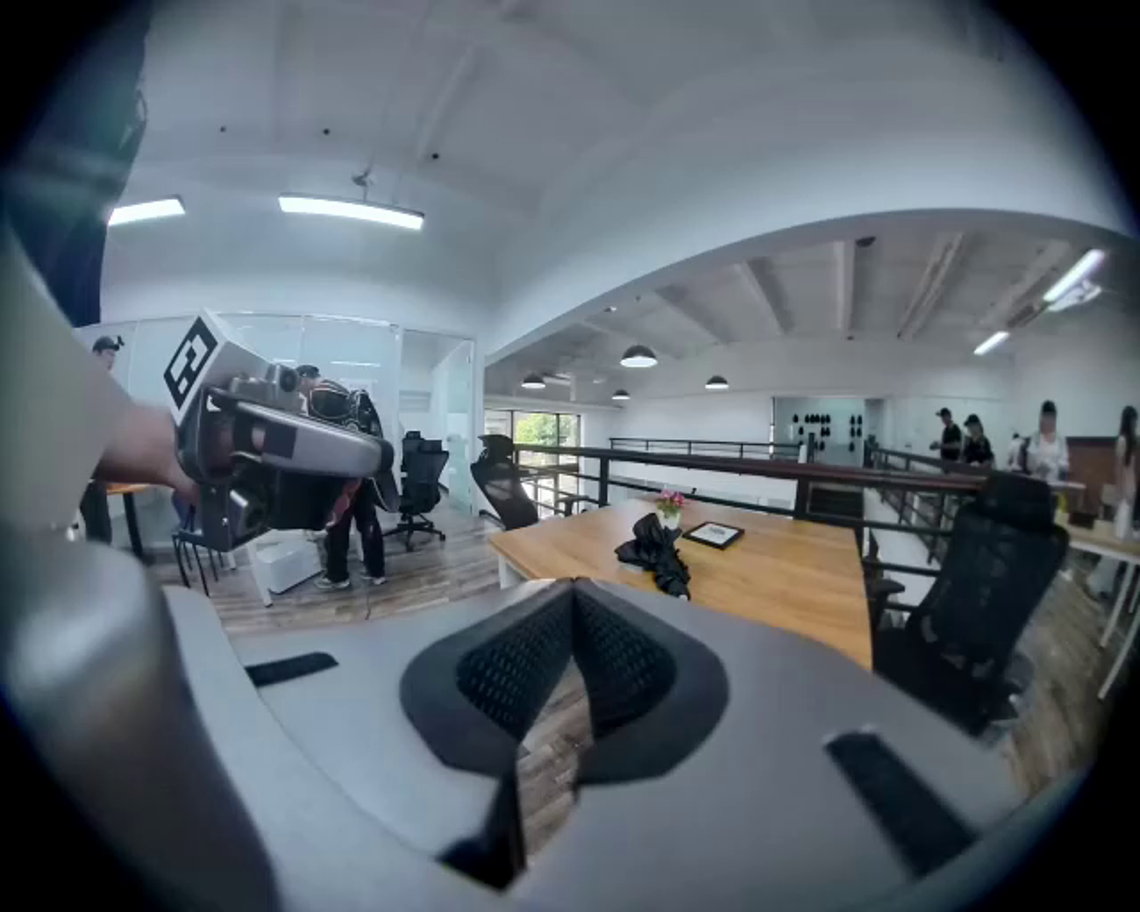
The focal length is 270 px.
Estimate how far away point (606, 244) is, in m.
1.791
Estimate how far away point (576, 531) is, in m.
0.926
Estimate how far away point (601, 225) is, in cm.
182.3
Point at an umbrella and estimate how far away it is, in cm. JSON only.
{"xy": [658, 554], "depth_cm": 63.0}
